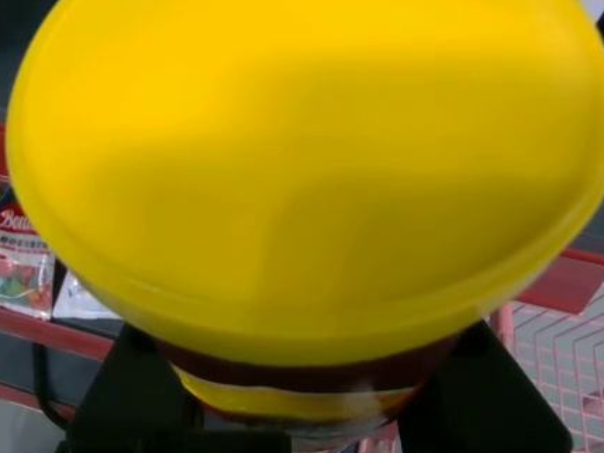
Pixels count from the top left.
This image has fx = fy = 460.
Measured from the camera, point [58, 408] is 37.2 inches away.
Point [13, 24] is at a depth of 12.9 inches.
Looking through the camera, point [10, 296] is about 24.8 inches away.
